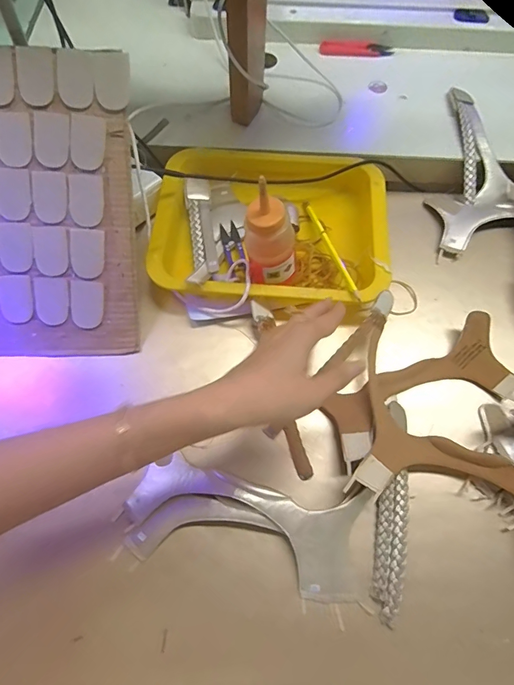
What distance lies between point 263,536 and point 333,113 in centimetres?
50.7

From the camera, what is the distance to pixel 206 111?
1.722 ft

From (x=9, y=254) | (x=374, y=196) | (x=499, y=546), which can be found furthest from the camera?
(x=374, y=196)

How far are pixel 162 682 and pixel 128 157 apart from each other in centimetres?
45.7

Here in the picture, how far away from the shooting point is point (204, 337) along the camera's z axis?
0.440 meters

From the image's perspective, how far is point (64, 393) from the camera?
420mm

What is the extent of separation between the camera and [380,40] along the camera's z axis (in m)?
0.564

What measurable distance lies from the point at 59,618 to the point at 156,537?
98mm

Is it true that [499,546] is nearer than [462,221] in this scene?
Yes

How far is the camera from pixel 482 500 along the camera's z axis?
37.8 centimetres

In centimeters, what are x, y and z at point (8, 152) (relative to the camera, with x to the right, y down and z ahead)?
(-23.6, -18.0, 38.9)

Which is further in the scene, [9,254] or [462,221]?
[462,221]

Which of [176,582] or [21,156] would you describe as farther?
[21,156]

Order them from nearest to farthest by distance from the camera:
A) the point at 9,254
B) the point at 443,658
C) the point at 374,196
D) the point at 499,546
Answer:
the point at 443,658 < the point at 499,546 < the point at 9,254 < the point at 374,196

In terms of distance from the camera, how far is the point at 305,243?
1.560ft

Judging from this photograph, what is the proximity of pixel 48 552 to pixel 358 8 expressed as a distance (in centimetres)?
76.6

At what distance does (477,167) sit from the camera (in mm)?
499

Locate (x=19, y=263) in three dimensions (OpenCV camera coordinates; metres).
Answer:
(-0.238, -0.079, 0.409)

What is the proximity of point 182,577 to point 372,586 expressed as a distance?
16.2 centimetres

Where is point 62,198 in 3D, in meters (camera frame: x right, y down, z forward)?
(-0.190, -0.141, 0.400)

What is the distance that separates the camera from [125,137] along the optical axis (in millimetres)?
393

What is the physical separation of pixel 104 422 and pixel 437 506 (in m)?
0.307

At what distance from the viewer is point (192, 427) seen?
10.51 inches
